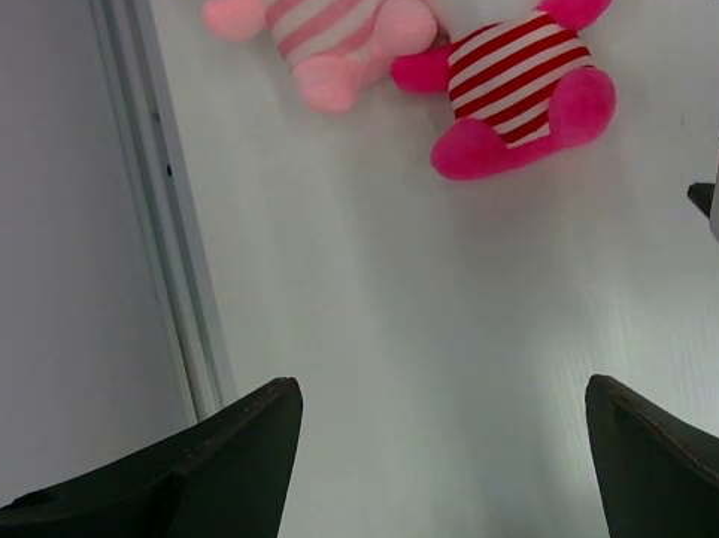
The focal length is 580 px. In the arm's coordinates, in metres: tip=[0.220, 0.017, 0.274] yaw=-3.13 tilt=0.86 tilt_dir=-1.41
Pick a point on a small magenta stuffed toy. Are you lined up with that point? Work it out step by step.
Small magenta stuffed toy: at (530, 96)
Going straight down, the gripper lands at: (510, 336)
Offset right in the picture ≈ 0.017 m
Offset up in the picture ≈ 0.142 m
Picture right, in the arm's axes = (cos(yaw), sin(yaw)) = (cos(-3.13), sin(-3.13)) = (-1.000, -0.012)
Picture up, in the arm's axes = (-sin(yaw), cos(yaw)) = (0.012, -1.000)
Move = offset right * picture right + offset up * picture up = 0.017 * (-1.000, -0.012) + 0.142 * (0.012, -1.000) = (-0.015, -0.142) m
Goal = tip + move = (0.220, 0.017) + (-0.015, -0.142) = (0.205, -0.125) m
Length of the move = sqrt((-0.015)^2 + (-0.142)^2) = 0.143 m
Lined up (within 0.02 m)? 0.143 >= 0.02, so no
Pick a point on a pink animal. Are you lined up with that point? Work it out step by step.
Pink animal: at (337, 17)
Going straight down, the gripper lands at: (510, 336)
Offset right in the picture ≈ -0.095 m
Offset up in the picture ≈ 0.192 m
Picture right, in the arm's axes = (cos(yaw), sin(yaw)) = (cos(-3.13), sin(-3.13)) = (-1.000, -0.012)
Picture up, in the arm's axes = (-sin(yaw), cos(yaw)) = (0.012, -1.000)
Move = offset right * picture right + offset up * picture up = -0.095 * (-1.000, -0.012) + 0.192 * (0.012, -1.000) = (0.097, -0.191) m
Goal = tip + move = (0.220, 0.017) + (0.097, -0.191) = (0.317, -0.174) m
Length of the move = sqrt(0.097^2 + (-0.191)^2) = 0.214 m
Lined up (within 0.02 m)? 0.214 >= 0.02, so no
